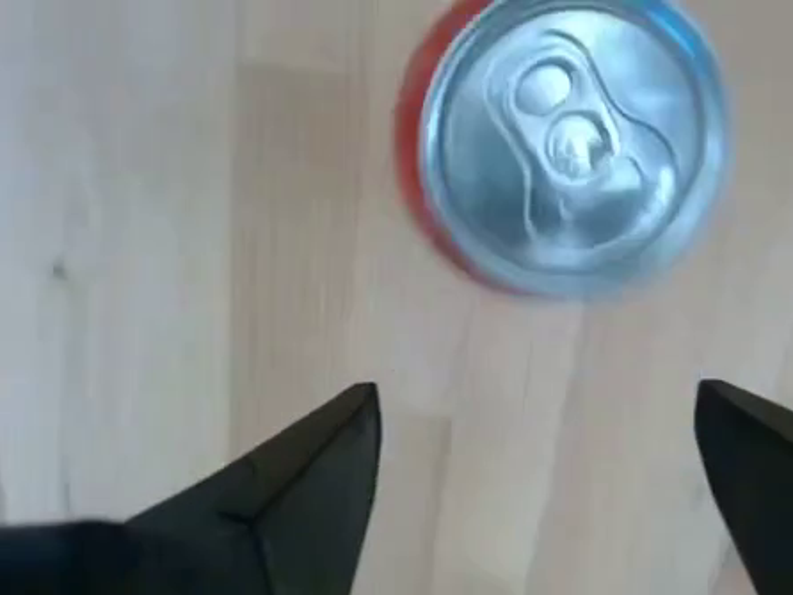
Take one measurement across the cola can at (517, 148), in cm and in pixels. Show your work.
Real size ≈ 12.2 cm
Edge pixels: (395, 148), (728, 148)
Apparent size = 728 - 395 = 333 px
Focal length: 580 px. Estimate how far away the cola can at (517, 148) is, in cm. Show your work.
Distance from the camera = focal length * real size / apparent size = 580 * 12.2 / 333 = 21.2 cm
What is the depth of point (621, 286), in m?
0.227
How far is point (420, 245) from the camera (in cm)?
21.7
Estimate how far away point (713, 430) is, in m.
0.099
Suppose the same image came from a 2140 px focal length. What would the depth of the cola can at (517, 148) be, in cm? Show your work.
Distance from the camera = focal length * real size / apparent size = 2140 * 12.2 / 333 = 78.4 cm
